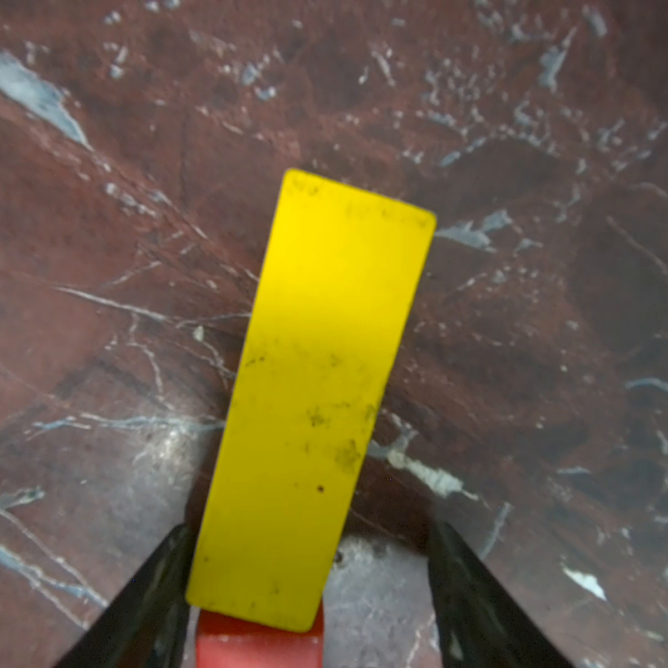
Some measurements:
gap fingertips the red block seen at (259, 644)	0.02 meters
